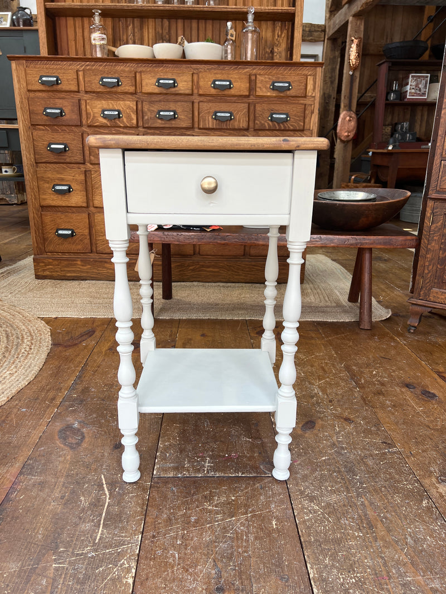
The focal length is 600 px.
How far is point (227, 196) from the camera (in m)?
1.576
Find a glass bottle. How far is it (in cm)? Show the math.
Pixel: (250, 38)
Endpoints: (249, 59), (251, 6)
Apparent span = sqrt((251 - 249)^2 + (59 - 6)^2) = 53 px
Actual span: about 26.9 cm
Distance = focal length * actual span / apparent span = 600 * 26.9 / 53 = 304.5 cm
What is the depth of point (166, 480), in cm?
167.4
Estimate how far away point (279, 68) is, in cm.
281.3
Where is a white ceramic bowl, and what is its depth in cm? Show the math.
Pixel: (134, 51)
Endpoints: (115, 51), (153, 52)
Apparent span = sqrt((153 - 115)^2 + (52 - 51)^2) = 38 px
Actual span: about 18.5 cm
Distance = focal length * actual span / apparent span = 600 * 18.5 / 38 = 292.1 cm
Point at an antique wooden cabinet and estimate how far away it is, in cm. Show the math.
Pixel: (134, 111)
Endpoints: (27, 180), (319, 63)
Apparent span = sqrt((319 - 27)^2 + (180 - 63)^2) = 315 px
Actual span: about 151.1 cm
Distance = focal length * actual span / apparent span = 600 * 151.1 / 315 = 287.8 cm
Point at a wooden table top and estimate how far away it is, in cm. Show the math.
Pixel: (315, 239)
Endpoints: (132, 234), (418, 239)
Apparent span = sqrt((418 - 132)^2 + (239 - 234)^2) = 286 px
Actual span: about 116.9 cm
Distance = focal length * actual span / apparent span = 600 * 116.9 / 286 = 245.2 cm
